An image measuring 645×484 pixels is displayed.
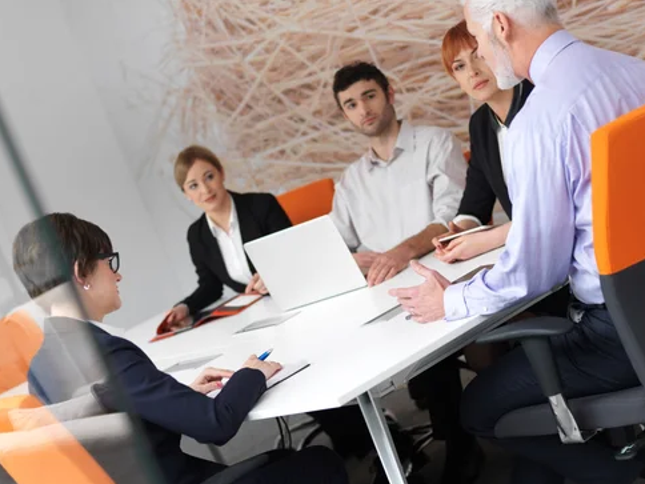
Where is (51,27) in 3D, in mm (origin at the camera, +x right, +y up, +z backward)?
(-1904, 1506, -6491)

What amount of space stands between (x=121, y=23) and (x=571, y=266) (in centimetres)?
495

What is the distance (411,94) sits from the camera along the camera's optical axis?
16.5 ft

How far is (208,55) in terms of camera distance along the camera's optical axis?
5927 mm

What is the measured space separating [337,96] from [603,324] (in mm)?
1940

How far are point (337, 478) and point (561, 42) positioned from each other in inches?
44.1

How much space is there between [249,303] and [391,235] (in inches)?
28.6

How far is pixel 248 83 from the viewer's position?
580cm

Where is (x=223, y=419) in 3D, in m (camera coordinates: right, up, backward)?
(-0.21, -0.37, -1.92)

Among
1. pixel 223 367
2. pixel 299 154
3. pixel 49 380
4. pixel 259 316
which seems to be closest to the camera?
pixel 49 380

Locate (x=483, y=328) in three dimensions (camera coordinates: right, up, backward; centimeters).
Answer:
(37, -20, -215)

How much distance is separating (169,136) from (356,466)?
347 cm

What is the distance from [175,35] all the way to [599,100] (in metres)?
4.54

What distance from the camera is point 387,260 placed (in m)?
2.98

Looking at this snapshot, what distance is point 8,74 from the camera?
6.21 meters

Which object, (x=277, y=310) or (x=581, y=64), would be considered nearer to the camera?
(x=581, y=64)

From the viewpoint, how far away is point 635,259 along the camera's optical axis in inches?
67.9

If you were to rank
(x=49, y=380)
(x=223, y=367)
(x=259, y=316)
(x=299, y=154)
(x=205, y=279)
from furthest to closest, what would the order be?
(x=299, y=154)
(x=205, y=279)
(x=259, y=316)
(x=223, y=367)
(x=49, y=380)

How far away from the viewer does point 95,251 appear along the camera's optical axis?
1928 millimetres

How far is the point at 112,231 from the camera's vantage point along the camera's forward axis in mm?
6579

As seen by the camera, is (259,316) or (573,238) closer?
(573,238)

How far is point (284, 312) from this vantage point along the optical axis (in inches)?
118
